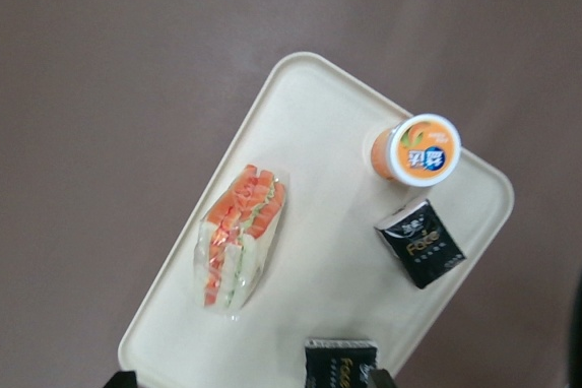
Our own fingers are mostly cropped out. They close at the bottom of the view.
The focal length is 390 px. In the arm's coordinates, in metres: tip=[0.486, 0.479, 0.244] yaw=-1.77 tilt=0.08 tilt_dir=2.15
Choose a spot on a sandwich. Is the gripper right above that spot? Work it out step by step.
Sandwich: at (240, 240)
Spot straight below the gripper: (285, 247)
Gap right in the picture ≈ -0.028 m
Gap up in the picture ≈ 0.027 m
Picture right, in the arm's axes = (cos(yaw), sin(yaw)) = (cos(-1.77), sin(-1.77)) = (-0.198, -0.980)
Picture up, in the arm's axes = (-sin(yaw), cos(yaw)) = (0.980, -0.198)
Move = gap right × picture right + gap up × picture up = -0.028 × (-0.198, -0.980) + 0.027 × (0.980, -0.198) = (0.032, 0.022) m
Target = tip + move = (0.486, 0.479) + (0.032, 0.022) = (0.518, 0.501) m
Length of the move = √(0.032² + 0.022²) = 0.039 m
Lined up (within 0.02 m)? 0.039 ≥ 0.02, so no
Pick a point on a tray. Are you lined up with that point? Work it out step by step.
Tray: at (302, 305)
Spot straight below the gripper: (285, 247)
Gap right in the picture ≈ 0.016 m
Gap up in the picture ≈ -0.061 m
Picture right, in the arm's axes = (cos(yaw), sin(yaw)) = (cos(-1.77), sin(-1.77)) = (-0.198, -0.980)
Picture up, in the arm's axes = (-sin(yaw), cos(yaw)) = (0.980, -0.198)
Move = gap right × picture right + gap up × picture up = 0.016 × (-0.198, -0.980) + (-0.061) × (0.980, -0.198) = (-0.063, -0.004) m
Target = tip + move = (0.486, 0.479) + (-0.063, -0.004) = (0.423, 0.475) m
Length of the move = √((-0.063)² + (-0.004)²) = 0.063 m
Lined up (within 0.02 m)? 0.063 ≥ 0.02, so no
